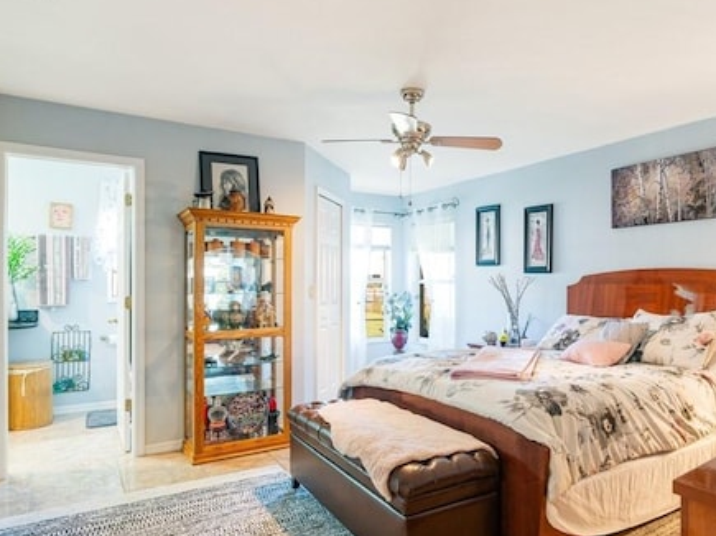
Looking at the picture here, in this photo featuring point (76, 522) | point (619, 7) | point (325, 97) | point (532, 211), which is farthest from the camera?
point (532, 211)

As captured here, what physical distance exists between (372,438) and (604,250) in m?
2.99

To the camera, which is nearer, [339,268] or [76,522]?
[76,522]

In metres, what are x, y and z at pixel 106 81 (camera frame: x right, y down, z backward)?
(-1.51, -1.13, -3.38)

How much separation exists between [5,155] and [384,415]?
301cm

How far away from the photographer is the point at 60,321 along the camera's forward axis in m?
5.52

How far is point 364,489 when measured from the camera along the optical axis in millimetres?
2290

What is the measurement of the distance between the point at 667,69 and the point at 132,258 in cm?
379

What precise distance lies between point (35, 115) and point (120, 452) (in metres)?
2.47

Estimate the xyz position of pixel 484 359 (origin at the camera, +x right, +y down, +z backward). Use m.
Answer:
(0.80, 0.58, -3.13)

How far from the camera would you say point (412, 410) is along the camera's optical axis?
2963 millimetres

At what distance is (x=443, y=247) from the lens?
623cm

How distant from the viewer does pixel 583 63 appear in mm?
2785

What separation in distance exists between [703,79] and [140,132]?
3.81 meters

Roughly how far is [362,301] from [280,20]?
4.35 meters

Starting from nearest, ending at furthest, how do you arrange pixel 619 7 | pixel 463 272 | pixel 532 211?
pixel 619 7 → pixel 532 211 → pixel 463 272

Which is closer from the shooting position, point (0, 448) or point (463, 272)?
point (0, 448)

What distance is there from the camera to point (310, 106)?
12.0 feet

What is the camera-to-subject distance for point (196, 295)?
3.83 meters

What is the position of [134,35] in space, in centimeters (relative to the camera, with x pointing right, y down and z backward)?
(-109, -115, -275)

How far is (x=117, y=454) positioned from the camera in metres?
3.99

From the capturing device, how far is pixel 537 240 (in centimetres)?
492

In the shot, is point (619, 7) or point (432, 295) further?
point (432, 295)
